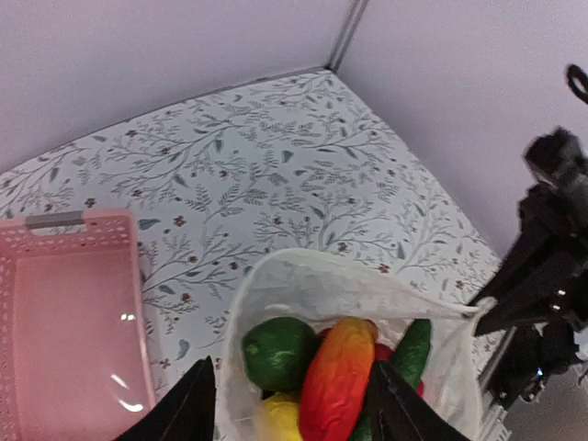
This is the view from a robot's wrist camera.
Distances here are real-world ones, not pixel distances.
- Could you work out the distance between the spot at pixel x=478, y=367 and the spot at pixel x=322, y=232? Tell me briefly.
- ~357 millimetres
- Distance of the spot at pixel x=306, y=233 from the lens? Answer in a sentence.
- It's roughly 466 millimetres from the lens.
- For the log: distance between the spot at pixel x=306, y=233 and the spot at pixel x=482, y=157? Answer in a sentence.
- The distance is about 418 millimetres.
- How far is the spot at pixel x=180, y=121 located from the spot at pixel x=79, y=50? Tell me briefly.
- Close to 220 millimetres.
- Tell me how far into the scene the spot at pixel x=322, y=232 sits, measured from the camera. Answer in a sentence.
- Its depth is about 475 millimetres.
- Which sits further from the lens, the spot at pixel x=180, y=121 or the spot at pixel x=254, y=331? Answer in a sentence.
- The more distant is the spot at pixel x=180, y=121.
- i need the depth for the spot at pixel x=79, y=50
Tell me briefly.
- Roughly 341 millimetres.
